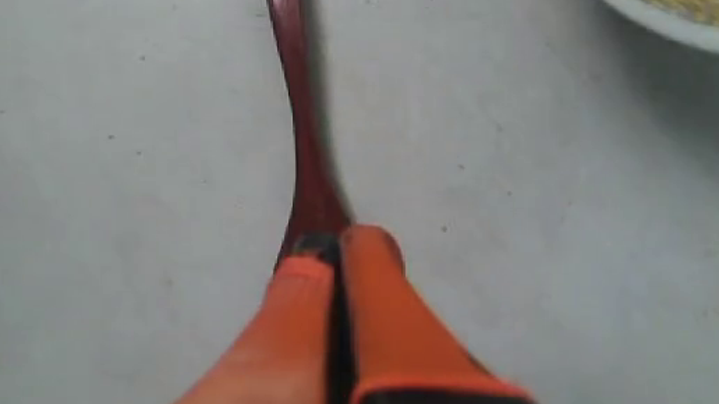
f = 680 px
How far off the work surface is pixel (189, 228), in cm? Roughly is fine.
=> 0
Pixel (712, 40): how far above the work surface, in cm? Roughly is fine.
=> 6
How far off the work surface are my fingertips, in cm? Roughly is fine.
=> 12
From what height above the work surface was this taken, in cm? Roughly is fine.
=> 24
